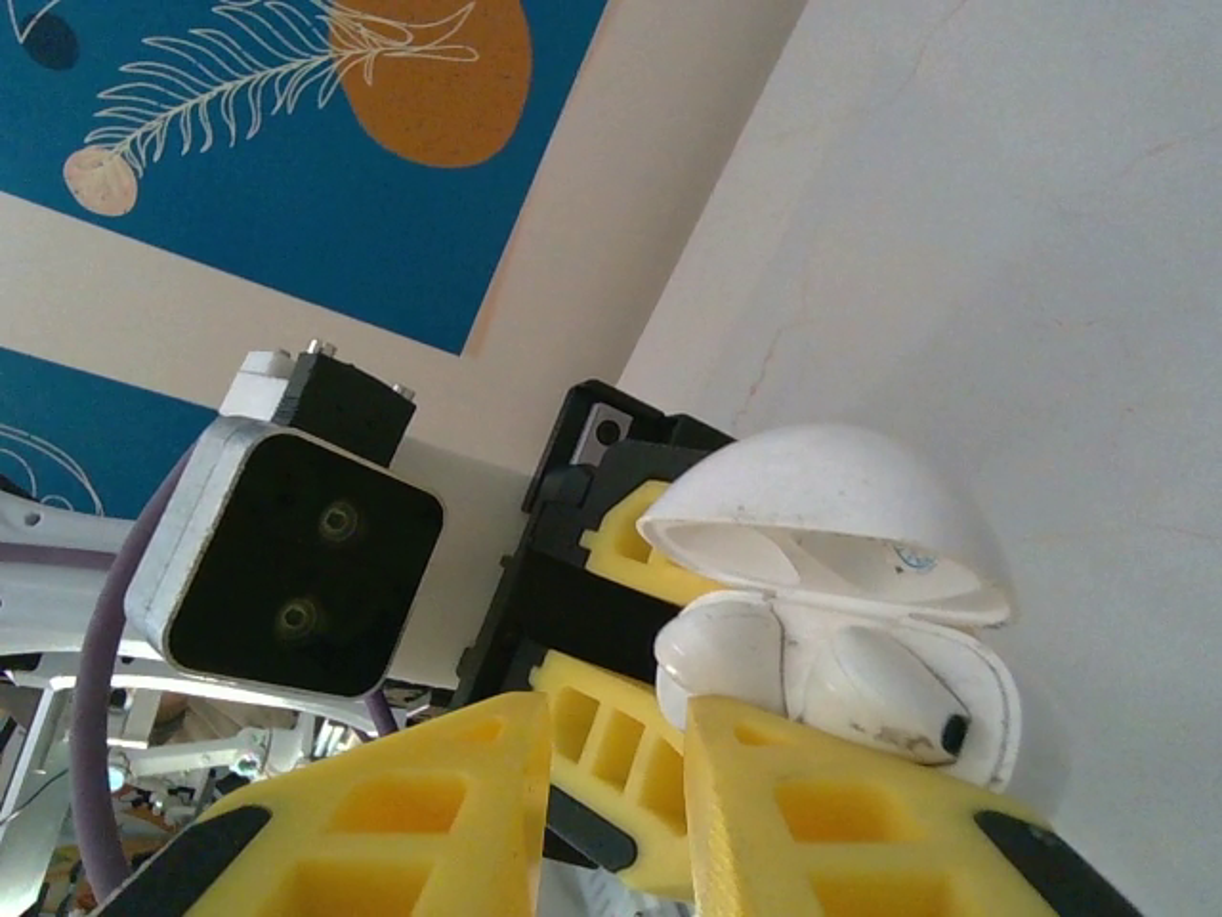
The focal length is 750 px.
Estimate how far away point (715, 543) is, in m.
0.093
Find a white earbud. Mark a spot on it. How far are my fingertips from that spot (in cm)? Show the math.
Where the fingertips would meet: at (618, 726), depth ≈ 9.4 cm
White earbud: at (871, 696), depth ≈ 7.5 cm
Forward = object depth − fingertip depth = 7.5 − 9.4 = -1.9 cm
Right of the fingertips ≈ 2.5 cm
Down from the fingertips ≈ -1.0 cm
Distance = √(forward² + right² + down²) = √((-1.9)² + 2.5² + (-1.0)²) = 3.3 cm
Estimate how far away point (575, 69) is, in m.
0.619
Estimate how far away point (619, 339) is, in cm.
73.2
